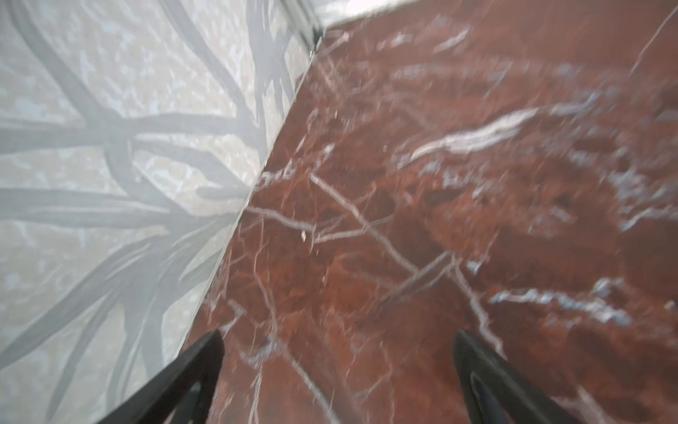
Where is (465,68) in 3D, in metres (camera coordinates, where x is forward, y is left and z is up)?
(0.208, -0.112, 0.117)

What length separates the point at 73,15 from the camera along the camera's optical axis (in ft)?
0.666

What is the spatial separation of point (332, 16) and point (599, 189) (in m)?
0.392

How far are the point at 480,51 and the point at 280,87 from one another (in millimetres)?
287

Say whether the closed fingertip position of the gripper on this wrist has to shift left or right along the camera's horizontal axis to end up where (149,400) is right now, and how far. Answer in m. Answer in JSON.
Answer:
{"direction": "left", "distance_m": 0.048}

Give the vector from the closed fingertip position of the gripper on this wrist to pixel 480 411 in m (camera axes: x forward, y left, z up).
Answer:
(-0.014, -0.049, -0.012)

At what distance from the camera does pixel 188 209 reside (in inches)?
11.80

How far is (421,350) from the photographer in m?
0.144

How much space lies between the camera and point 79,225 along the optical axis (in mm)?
224

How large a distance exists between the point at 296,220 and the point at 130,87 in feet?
0.690

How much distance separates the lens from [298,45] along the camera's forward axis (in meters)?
0.400

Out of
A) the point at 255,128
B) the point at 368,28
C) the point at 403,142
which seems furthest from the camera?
the point at 255,128

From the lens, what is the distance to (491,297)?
13.8 centimetres

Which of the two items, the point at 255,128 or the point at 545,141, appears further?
the point at 255,128

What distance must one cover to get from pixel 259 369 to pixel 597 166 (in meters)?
0.262

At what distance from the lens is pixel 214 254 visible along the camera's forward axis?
0.333m

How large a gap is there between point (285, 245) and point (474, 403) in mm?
177

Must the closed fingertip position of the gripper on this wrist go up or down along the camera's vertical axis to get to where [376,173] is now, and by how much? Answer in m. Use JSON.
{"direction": "up", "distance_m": 0.081}

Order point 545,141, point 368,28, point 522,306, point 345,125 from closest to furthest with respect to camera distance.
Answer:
point 522,306 < point 545,141 < point 345,125 < point 368,28

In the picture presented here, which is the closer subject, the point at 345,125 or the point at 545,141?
the point at 545,141

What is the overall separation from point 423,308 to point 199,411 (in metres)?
0.125

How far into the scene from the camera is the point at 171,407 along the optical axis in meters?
0.067

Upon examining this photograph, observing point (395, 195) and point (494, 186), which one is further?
point (395, 195)

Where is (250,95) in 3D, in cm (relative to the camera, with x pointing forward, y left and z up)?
(34.6, 12.7, 15.6)

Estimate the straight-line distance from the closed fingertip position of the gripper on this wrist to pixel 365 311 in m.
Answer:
0.079

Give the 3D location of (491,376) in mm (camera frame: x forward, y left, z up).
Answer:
(73, -47, -48)

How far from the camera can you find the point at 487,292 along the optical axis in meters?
0.140
